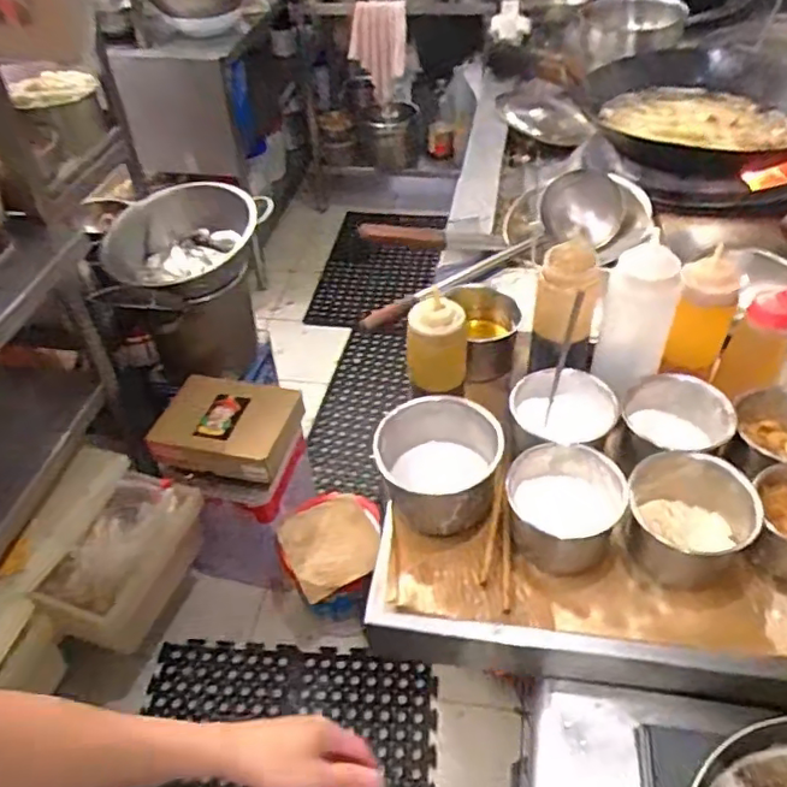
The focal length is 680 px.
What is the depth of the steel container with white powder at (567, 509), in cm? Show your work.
Edges: (563, 444), (563, 576)
Physical size ≈ 14.2 cm
Apparent size = 576 − 444 = 132 px
Depth = focal length × physical size / apparent size = 680 × 14.2 / 132 = 73.2 cm
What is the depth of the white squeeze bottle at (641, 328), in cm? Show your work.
Edges: (662, 244), (618, 399)
Physical size ≈ 18.8 cm
Apparent size = √((662 − 618)² + (399 − 244)²) = 161 px
Depth = focal length × physical size / apparent size = 680 × 18.8 / 161 = 79.4 cm
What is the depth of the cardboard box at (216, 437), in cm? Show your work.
Edges: (160, 416), (295, 441)
Physical size ≈ 29.2 cm
Apparent size = √((295 − 160)² + (441 − 416)²) = 137 px
Depth = focal length × physical size / apparent size = 680 × 29.2 / 137 = 144.9 cm
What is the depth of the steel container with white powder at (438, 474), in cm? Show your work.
Edges: (440, 395), (441, 537)
Physical size ≈ 16.4 cm
Apparent size = √((441 − 440)² + (537 − 395)²) = 142 px
Depth = focal length × physical size / apparent size = 680 × 16.4 / 142 = 78.5 cm
